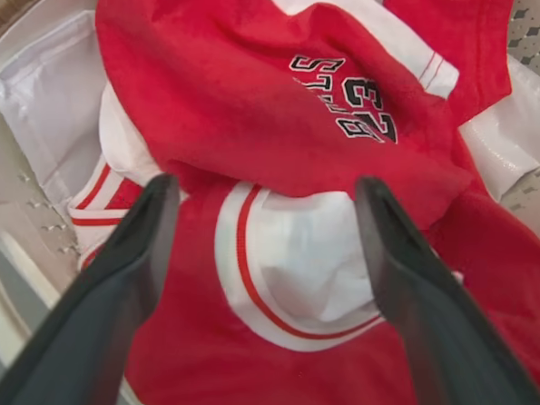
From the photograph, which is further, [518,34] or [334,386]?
[518,34]

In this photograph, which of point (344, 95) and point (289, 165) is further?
point (344, 95)

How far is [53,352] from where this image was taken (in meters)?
0.062

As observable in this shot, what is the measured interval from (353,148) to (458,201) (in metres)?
0.077

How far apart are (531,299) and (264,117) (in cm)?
12.6

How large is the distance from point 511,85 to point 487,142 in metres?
0.033

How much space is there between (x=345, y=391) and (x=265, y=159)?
0.091 m

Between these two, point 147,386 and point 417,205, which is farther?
point 417,205

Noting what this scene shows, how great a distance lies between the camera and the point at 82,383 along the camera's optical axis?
6.2 cm

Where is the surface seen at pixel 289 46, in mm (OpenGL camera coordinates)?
(9, 70, -194)

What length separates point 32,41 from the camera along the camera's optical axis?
0.563 feet

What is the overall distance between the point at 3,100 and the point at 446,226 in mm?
210

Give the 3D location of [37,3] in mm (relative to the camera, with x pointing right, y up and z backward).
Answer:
(-92, 79, -164)

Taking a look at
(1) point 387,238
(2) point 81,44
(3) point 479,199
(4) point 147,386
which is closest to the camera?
(1) point 387,238

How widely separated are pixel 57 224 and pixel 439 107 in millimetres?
192

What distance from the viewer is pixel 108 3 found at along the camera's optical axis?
169 millimetres

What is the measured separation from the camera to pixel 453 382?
0.217 ft

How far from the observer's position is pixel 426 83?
215mm

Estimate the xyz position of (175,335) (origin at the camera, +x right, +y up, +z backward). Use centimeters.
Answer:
(-3.5, -4.9, -16.8)

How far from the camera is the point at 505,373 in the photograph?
0.064m

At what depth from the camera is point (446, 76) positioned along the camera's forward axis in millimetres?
219

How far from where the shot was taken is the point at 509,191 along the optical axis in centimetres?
25.7

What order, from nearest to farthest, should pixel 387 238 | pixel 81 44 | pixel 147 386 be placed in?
pixel 387 238 → pixel 147 386 → pixel 81 44
